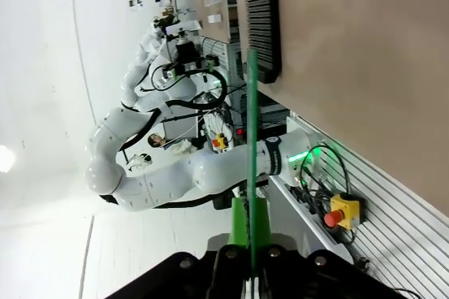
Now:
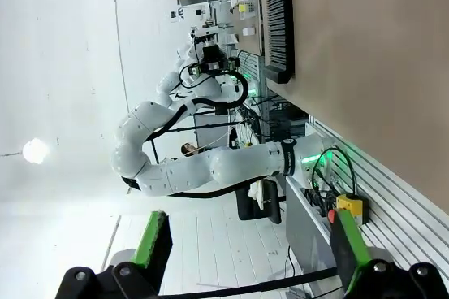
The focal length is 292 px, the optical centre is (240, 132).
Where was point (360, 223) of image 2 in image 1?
[358, 224]
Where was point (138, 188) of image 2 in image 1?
[116, 202]
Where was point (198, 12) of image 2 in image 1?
out of view
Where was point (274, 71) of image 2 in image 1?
[260, 71]
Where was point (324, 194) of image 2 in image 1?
[313, 193]
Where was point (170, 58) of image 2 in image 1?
[131, 47]
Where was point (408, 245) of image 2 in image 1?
[411, 245]
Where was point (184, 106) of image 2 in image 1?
[158, 110]
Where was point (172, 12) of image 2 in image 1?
[131, 1]
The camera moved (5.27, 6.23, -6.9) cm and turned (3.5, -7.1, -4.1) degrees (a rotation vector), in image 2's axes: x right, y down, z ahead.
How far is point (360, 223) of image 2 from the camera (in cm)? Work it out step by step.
Same point in image 1: (358, 224)
Lens distortion: too large to triangulate
Depth ≈ 73.2 cm
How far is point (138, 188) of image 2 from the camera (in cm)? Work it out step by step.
Same point in image 1: (116, 202)
Lens distortion: too large to triangulate
Depth ≈ 97.9 cm
